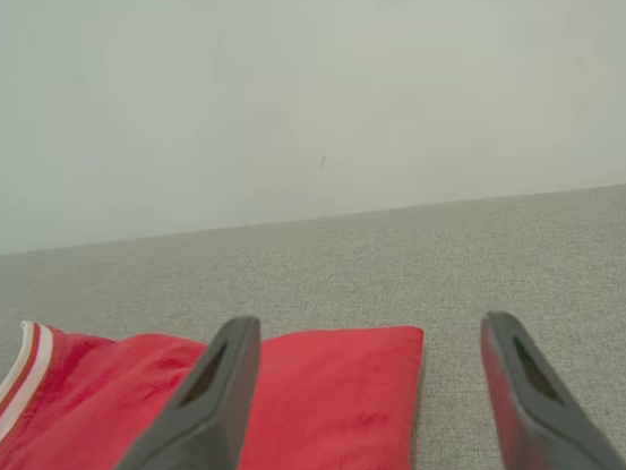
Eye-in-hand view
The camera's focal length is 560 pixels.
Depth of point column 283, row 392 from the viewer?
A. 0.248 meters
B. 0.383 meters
A
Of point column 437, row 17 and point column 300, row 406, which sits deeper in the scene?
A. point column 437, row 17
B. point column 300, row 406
A
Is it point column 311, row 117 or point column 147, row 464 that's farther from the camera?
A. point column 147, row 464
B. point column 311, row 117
B
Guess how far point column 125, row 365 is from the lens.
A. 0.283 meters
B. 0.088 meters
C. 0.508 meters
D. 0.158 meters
A
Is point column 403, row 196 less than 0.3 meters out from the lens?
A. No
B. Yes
A
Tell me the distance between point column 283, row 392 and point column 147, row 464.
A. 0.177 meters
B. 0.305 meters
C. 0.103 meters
A
